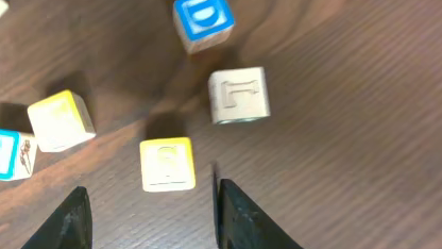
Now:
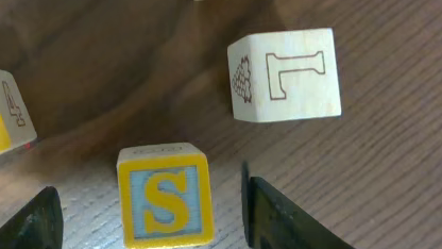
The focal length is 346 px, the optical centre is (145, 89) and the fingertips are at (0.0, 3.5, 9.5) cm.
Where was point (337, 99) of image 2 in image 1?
[266, 106]
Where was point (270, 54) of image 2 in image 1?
[224, 82]
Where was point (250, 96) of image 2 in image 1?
[215, 106]
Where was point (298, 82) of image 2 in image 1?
[241, 97]
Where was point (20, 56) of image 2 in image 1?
[87, 88]
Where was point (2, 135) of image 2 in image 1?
[78, 133]
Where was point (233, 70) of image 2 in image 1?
[210, 93]
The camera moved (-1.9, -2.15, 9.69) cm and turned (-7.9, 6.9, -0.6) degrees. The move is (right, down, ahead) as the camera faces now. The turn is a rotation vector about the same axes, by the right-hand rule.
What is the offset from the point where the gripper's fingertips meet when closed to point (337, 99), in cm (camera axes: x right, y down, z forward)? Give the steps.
Match in image 1: (266, 106)
Lens distortion: small
With the camera's turn undone = (266, 106) rotated by (7.9, -6.9, 0.6) degrees = (221, 59)
Disparity in x = 221 - 337 = -116 px
Pixels from centre = 221 - 145 = 76 px
Depth = (focal length × move right - pixels from centre × move ahead) / disparity = (346 × (-1.9) - 76 × 9.69) / (-116) = (-657.4 - 736.44) / (-116) = -1393.84 / (-116) = 12.0 cm
Right of the camera = (x - centre x) × depth / focal length = (337 - 145) × 12.0 / 346 = 6.7 cm
Down from the camera = (y - centre y) × depth / focal length = (99 - 89) × 12.0 / 346 = 0.3 cm
From the fingertips = (right, down, depth) - fingertips = (6.7, 0.3, 12.0) - (0.0, 3.5, 9.5) = (6.7, -3.2, 2.5) cm
Between the fingers? no
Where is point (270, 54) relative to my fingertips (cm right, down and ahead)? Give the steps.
Match in image 1: (224, 82)
Lens distortion: small
With the camera's turn undone = (224, 82) rotated by (7.9, -6.9, 0.6) degrees = (182, 35)
Disparity in x = 182 - 270 = -88 px
Pixels from centre = 182 - 145 = 37 px
Depth = (focal length × move right - pixels from centre × move ahead) / disparity = (346 × (-1.9) - 37 × 9.69) / (-88) = (-657.4 - 358.53) / (-88) = -1015.93 / (-88) = 11.5 cm
Right of the camera = (x - centre x) × depth / focal length = (270 - 145) × 11.5 / 346 = 4.2 cm
Down from the camera = (y - centre y) × depth / focal length = (54 - 89) × 11.5 / 346 = -1.2 cm
From the fingertips = (right, down, depth) - fingertips = (4.2, -1.2, 11.5) - (0.0, 3.5, 9.5) = (4.2, -4.7, 2.0) cm
Between the fingers? no
